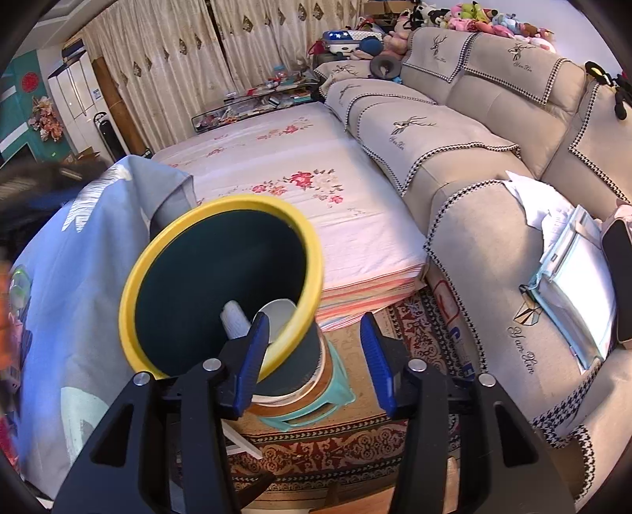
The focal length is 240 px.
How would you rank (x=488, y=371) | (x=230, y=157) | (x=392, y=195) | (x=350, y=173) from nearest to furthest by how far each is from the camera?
(x=488, y=371)
(x=392, y=195)
(x=350, y=173)
(x=230, y=157)

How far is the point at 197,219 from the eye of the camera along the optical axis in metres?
0.285

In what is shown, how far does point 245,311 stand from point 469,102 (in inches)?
52.77

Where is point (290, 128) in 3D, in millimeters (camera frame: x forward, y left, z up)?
(1579, 165, 941)

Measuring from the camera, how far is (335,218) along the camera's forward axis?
912mm

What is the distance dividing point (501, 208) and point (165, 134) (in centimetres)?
300.4

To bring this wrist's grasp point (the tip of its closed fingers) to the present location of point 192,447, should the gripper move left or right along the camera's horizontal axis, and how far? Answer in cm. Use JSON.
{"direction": "left", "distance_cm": 3.0}

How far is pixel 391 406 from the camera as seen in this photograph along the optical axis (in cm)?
6.2

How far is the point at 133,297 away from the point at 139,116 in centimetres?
290.5

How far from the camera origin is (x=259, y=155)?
1.370 meters

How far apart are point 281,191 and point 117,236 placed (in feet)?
2.893

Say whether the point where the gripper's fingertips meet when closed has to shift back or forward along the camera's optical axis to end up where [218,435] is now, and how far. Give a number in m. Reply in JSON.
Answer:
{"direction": "back", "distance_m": 0.081}

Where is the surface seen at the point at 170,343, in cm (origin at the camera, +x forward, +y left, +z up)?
(25.8, 18.2, -10.8)

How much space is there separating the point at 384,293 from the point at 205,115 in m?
2.452

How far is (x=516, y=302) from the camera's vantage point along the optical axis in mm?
358

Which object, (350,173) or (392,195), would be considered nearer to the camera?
(392,195)

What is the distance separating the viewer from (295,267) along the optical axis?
0.289m

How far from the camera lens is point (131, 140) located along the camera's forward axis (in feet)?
6.066

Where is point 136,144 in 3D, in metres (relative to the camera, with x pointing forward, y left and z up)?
(1.948, 1.969, 1.276)

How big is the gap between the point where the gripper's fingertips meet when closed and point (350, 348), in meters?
0.730

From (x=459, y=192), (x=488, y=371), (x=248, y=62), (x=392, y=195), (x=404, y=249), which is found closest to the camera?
(x=488, y=371)

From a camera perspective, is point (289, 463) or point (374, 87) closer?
point (289, 463)

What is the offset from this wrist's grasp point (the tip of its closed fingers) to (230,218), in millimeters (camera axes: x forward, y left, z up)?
(163, 106, 88)

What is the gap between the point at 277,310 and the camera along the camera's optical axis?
0.348m

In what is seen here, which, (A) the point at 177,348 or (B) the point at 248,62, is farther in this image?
(B) the point at 248,62

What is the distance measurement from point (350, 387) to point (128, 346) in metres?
0.699

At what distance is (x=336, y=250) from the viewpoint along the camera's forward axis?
2.660 ft
